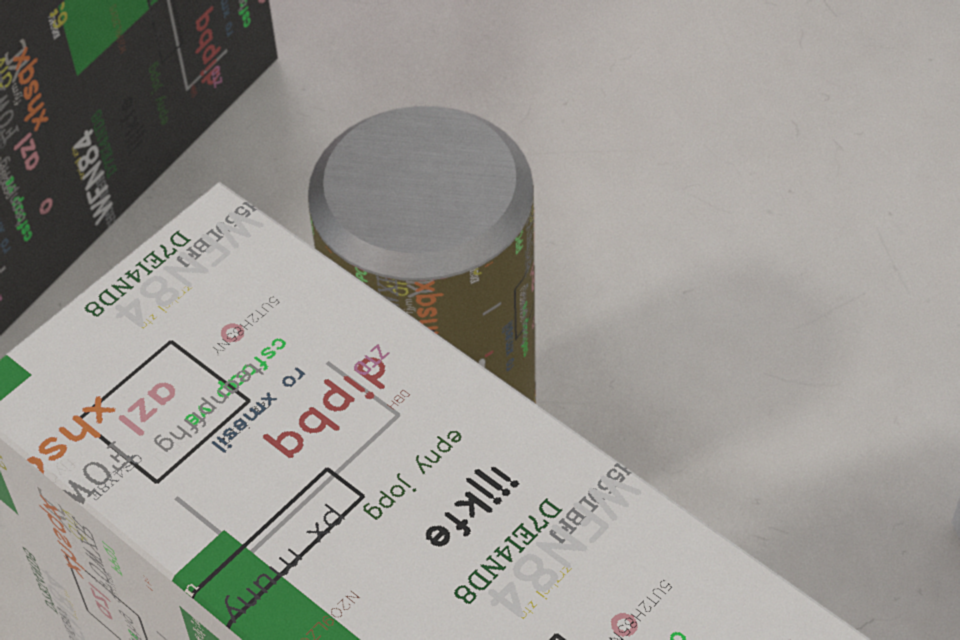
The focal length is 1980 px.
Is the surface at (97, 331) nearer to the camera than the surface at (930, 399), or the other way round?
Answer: The surface at (97, 331).
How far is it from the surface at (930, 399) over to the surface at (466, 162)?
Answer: 18.9 cm.
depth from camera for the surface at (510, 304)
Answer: 47.3 cm.
